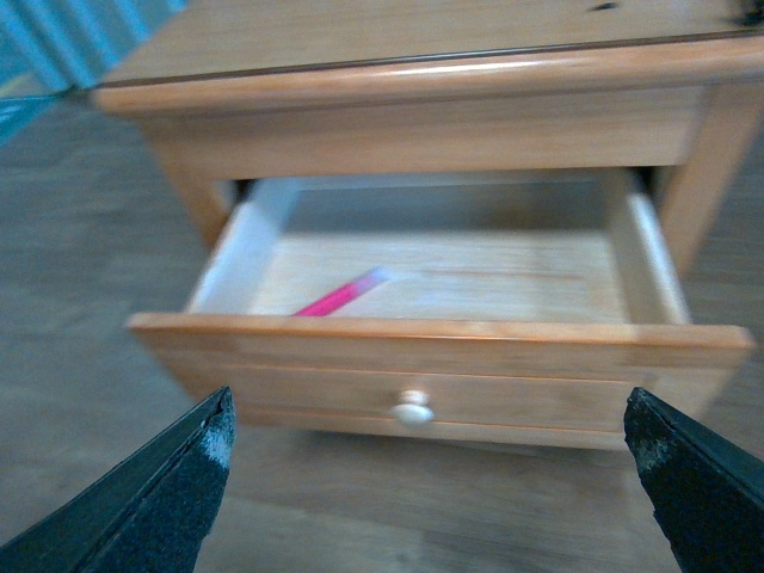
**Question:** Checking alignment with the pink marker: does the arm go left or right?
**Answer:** left

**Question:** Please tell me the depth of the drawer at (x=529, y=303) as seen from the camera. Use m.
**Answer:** approx. 0.407 meters

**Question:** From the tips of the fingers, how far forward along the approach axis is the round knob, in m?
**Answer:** approx. 0.164 meters

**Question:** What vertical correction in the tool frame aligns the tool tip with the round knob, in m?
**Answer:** 0.163 meters down

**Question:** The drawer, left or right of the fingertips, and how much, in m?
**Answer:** 0.117 meters right

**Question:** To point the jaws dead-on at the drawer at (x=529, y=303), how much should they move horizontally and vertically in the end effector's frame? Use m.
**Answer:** 0.117 meters right; 0.143 meters down

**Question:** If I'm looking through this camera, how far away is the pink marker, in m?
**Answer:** approx. 0.445 meters

